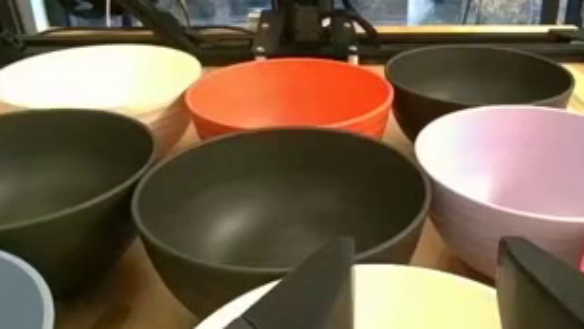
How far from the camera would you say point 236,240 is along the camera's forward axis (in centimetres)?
37.3

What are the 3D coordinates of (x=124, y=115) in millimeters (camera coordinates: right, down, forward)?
(-105, -32, 412)

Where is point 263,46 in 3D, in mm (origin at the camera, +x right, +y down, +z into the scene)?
(-31, -138, 733)

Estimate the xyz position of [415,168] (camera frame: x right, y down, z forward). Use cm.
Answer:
(6.8, 0.2, 33.1)

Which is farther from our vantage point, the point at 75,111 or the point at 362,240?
the point at 75,111

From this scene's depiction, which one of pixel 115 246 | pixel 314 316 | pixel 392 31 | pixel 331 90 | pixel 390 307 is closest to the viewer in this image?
pixel 314 316

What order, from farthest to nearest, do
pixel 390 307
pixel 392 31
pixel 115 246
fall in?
1. pixel 392 31
2. pixel 115 246
3. pixel 390 307

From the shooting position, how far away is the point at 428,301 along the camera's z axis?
0.25 m

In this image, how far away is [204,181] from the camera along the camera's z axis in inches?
14.52

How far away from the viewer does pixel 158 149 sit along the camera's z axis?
373mm

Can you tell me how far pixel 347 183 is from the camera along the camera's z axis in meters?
0.38

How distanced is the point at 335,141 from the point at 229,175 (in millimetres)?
67

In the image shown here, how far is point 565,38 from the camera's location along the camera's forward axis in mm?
787

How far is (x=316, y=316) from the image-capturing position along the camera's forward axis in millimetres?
74

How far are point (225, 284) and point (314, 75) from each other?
11.70 inches

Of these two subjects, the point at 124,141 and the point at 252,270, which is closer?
the point at 252,270

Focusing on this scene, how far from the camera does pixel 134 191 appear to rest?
0.32m

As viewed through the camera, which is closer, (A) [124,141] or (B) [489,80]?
(A) [124,141]

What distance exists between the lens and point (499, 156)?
15.96 inches

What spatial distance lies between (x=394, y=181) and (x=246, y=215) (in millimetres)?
94

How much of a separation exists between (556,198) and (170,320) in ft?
0.82

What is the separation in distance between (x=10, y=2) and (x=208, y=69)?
24.2cm

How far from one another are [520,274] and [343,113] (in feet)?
1.40
